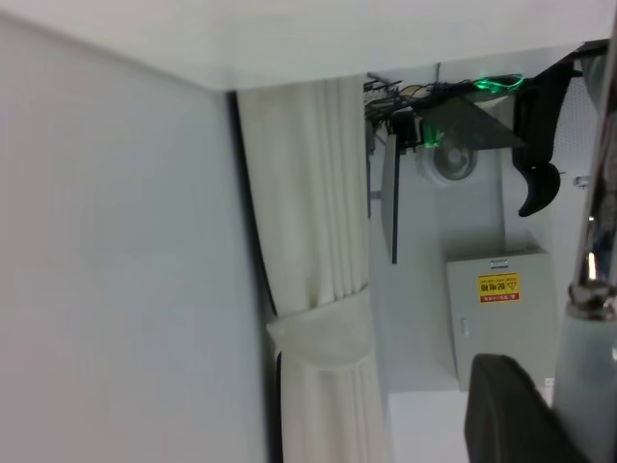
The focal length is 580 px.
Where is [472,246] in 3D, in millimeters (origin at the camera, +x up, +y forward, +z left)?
(-48, 2934, -843)

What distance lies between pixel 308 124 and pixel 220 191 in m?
0.156

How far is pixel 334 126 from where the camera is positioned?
0.833 metres

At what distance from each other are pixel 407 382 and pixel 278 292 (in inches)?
95.57

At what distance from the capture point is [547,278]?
286.5 cm

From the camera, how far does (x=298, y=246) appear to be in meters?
0.852

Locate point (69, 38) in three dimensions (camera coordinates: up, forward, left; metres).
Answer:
(0.149, 0.443, 0.175)

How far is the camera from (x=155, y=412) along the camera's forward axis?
569 mm

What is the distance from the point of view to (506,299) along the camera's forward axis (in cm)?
292.6

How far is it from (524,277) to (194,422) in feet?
8.317

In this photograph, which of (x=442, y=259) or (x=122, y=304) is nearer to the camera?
(x=122, y=304)

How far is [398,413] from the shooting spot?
303.3cm

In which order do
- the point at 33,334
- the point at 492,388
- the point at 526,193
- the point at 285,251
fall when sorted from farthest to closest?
1. the point at 526,193
2. the point at 285,251
3. the point at 33,334
4. the point at 492,388

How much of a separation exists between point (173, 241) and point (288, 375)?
14.21 inches

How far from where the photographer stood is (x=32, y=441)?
0.386 m

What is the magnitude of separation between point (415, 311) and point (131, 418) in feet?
8.671

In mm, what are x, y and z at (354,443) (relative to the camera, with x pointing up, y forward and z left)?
(-314, 897, -77)

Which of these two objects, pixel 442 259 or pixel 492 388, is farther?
pixel 442 259

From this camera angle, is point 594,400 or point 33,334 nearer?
point 594,400

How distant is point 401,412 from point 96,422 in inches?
108.53

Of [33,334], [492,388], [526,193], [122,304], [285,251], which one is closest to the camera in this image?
[492,388]

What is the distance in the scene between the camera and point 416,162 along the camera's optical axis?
2.922 meters

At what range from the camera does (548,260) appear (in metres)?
2.852
